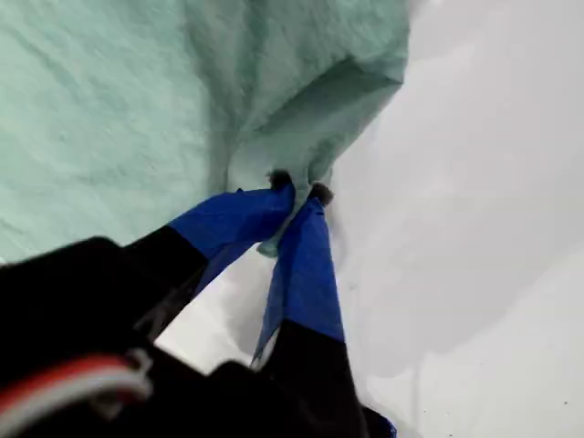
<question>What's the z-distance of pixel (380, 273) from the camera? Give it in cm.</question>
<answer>25.0cm</answer>
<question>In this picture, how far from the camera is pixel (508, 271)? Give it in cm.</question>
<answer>22.3cm</answer>
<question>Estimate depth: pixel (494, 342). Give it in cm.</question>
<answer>25.3cm</answer>
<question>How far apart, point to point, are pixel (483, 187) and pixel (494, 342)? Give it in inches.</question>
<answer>4.0in</answer>
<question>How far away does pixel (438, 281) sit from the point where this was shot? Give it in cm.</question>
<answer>24.0cm</answer>
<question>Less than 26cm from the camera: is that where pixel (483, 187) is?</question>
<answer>yes</answer>
